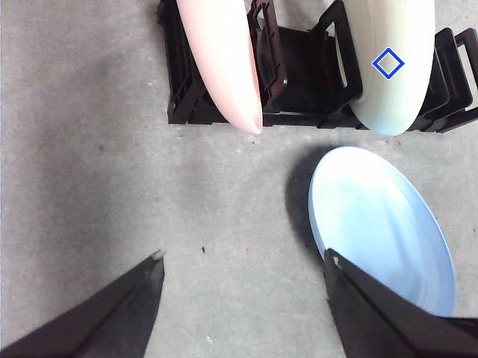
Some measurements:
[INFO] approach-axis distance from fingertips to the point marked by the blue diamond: 17 cm
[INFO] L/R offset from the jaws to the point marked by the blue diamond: right 11 cm
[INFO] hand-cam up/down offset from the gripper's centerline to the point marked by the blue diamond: up 6 cm
